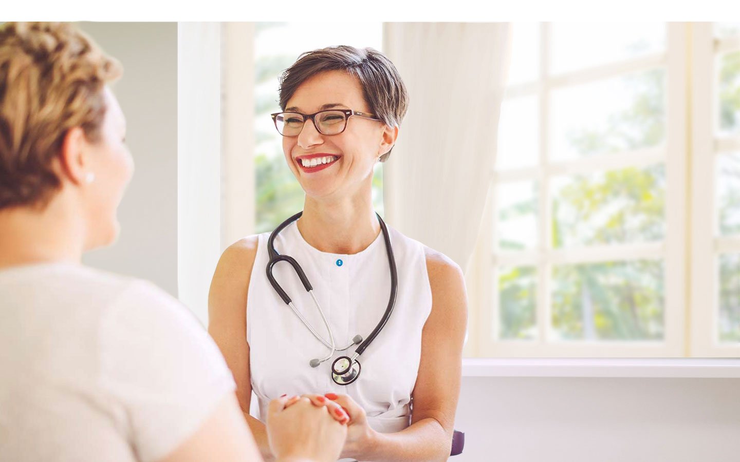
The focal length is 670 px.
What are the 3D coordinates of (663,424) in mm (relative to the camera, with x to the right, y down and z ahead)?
(995, 659, 2260)

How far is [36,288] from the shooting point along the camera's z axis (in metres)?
0.56

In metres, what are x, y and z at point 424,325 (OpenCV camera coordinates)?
(0.12, 0.21, 1.46)

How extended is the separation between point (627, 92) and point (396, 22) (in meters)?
1.53

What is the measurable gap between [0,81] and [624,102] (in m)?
3.38

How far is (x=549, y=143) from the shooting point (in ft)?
11.5

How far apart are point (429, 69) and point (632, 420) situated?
4.75 ft

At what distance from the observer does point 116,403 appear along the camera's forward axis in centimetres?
53

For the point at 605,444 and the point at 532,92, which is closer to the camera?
the point at 605,444

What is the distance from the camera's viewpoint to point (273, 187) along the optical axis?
3.99m

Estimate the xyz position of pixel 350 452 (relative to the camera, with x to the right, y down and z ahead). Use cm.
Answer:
(-4, 41, 122)

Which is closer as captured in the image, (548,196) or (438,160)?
(438,160)

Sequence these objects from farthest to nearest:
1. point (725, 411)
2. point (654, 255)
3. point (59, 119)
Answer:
point (654, 255) → point (725, 411) → point (59, 119)

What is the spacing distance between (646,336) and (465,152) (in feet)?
5.61

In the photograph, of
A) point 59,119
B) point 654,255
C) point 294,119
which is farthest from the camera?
point 654,255

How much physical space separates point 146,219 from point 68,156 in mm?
1842

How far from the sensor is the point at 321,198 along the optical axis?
4.71 ft

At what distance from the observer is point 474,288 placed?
3.75 meters

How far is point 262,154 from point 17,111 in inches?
135

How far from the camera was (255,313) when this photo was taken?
1405 mm

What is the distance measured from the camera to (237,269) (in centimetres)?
145

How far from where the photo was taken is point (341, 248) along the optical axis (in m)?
1.51

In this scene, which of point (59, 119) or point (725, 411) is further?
point (725, 411)
